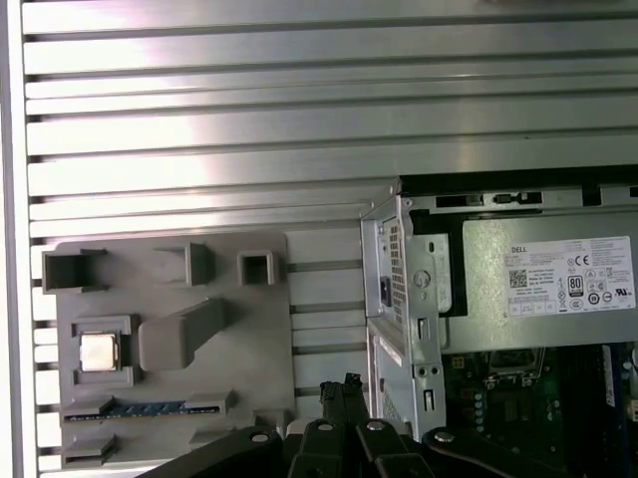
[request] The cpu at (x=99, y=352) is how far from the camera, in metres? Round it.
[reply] 0.35 m.
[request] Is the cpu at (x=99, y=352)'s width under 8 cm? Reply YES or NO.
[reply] YES.
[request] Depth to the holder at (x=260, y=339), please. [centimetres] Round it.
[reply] 37 cm.
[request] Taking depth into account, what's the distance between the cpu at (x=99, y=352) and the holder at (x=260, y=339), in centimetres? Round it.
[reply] 15 cm.
